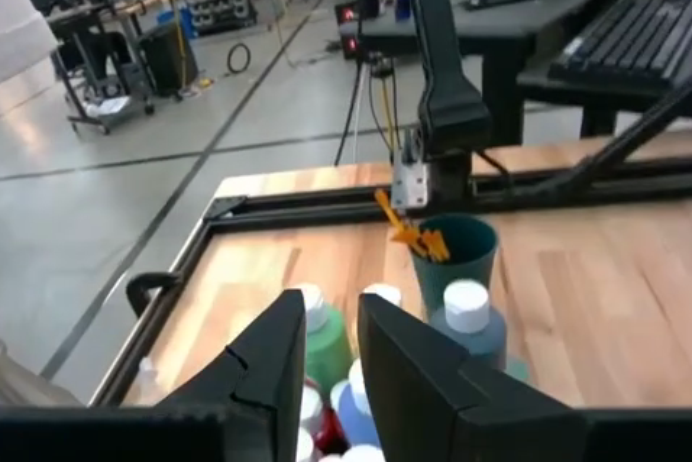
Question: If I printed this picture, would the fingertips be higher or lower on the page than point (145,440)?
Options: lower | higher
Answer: higher

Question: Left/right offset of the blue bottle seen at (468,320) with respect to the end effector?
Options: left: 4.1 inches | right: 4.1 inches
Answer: right: 4.1 inches

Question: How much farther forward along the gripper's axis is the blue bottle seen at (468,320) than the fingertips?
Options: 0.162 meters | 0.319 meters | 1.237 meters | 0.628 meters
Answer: 0.162 meters

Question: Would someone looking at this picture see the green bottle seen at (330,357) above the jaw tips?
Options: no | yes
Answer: no

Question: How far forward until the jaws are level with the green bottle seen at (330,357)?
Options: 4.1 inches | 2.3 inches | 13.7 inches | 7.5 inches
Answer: 7.5 inches

